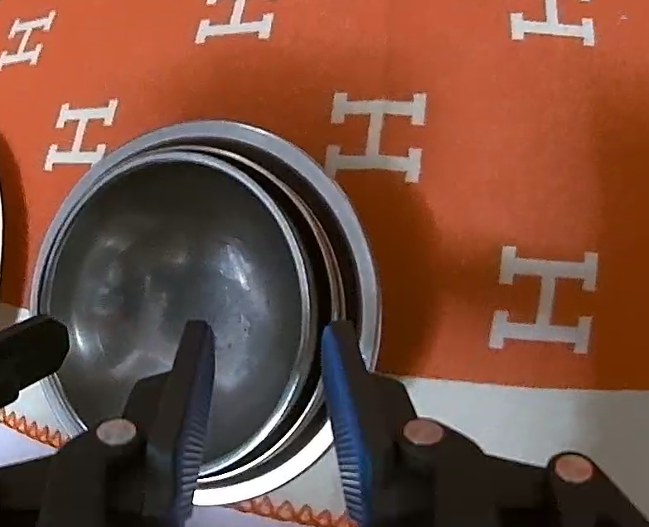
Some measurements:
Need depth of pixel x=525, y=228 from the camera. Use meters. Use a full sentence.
From the look of it, pixel x=525, y=228 is 0.210 m from the camera.
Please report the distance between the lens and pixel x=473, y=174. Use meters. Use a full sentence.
From the viewpoint of this photo, pixel x=473, y=174 is 0.218 m away.
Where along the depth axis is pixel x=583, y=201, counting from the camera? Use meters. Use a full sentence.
The camera is separated from pixel x=583, y=201 by 0.206 m.
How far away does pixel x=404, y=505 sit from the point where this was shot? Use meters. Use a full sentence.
The distance from the camera to pixel x=404, y=505 is 0.074 m.
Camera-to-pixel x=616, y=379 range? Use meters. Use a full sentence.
The estimated depth of pixel x=616, y=379 from the camera is 0.193 m.
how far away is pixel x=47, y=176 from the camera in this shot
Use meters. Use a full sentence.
Measured from the camera, pixel x=47, y=176 is 0.269 m away.
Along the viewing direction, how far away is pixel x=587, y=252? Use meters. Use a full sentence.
Pixel x=587, y=252 appears at a camera distance of 0.203 m.
